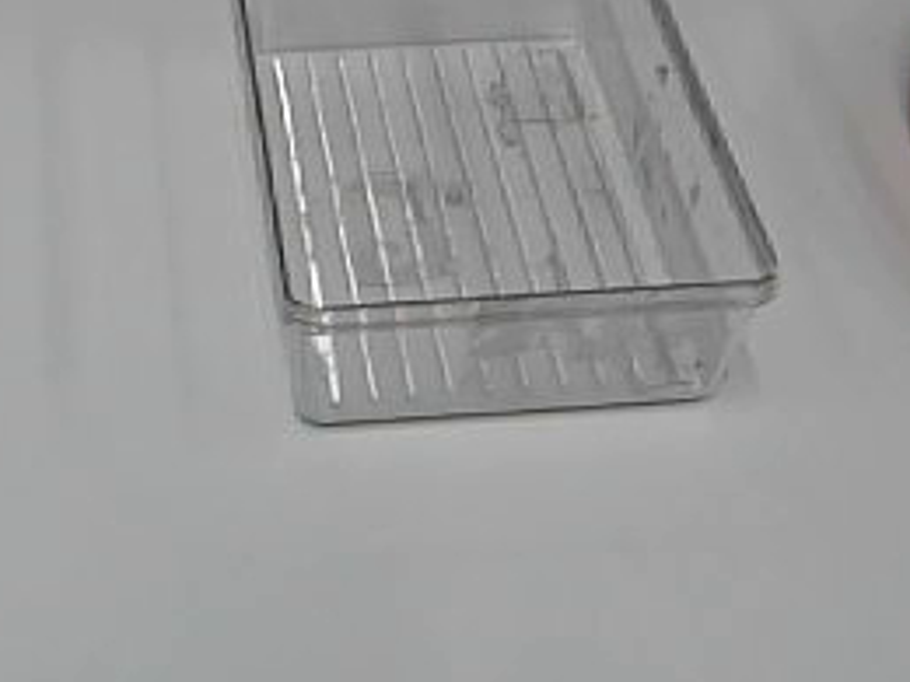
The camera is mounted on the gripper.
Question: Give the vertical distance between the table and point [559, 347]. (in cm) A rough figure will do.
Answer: 3 cm

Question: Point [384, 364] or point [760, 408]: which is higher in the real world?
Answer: Point [384, 364]

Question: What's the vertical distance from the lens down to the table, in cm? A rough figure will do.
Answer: 36 cm

